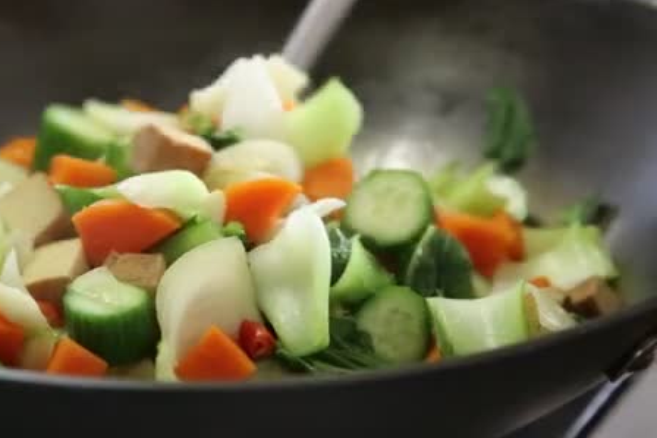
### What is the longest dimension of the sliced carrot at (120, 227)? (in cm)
3.6 centimetres.

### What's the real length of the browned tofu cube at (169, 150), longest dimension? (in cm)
3.1 centimetres.

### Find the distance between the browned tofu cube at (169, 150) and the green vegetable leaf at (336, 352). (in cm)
10.9 centimetres.

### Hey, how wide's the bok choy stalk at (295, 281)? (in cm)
2.6 centimetres.

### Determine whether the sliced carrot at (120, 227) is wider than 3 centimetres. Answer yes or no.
No.

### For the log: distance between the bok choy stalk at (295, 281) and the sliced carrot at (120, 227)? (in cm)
6.6 centimetres.

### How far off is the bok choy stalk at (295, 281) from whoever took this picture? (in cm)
61.1 centimetres.

